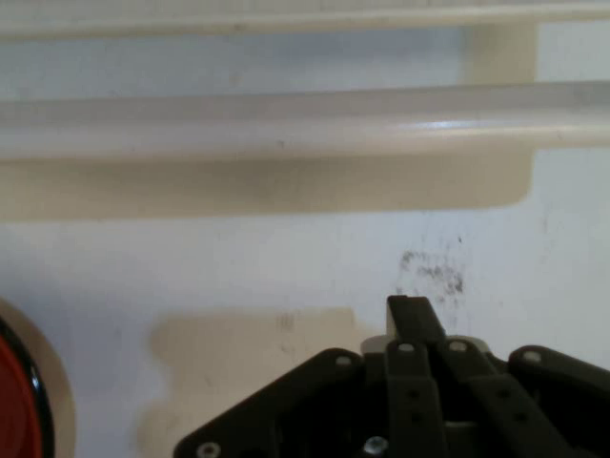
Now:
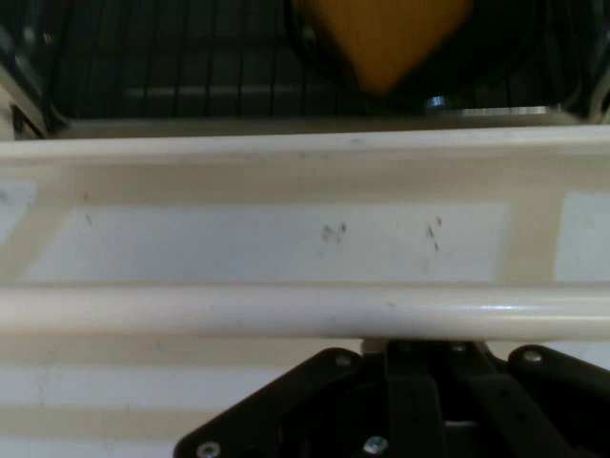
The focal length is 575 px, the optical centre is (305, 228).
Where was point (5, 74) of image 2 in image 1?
out of view
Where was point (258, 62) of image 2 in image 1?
out of view
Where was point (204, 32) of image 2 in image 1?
out of view
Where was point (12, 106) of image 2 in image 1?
out of view
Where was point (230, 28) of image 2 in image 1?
out of view
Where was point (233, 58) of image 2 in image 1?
out of view
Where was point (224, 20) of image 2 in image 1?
out of view
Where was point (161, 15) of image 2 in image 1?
out of view
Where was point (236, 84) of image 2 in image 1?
out of view
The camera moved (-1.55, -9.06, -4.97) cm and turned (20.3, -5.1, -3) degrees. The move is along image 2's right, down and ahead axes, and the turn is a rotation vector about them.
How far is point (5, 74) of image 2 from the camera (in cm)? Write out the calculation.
Same point in image 1: out of view, so can't triangulate
Depth: about 39.5 cm
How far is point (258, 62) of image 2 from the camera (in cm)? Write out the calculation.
Same point in image 1: out of view, so can't triangulate
Depth: about 45.7 cm
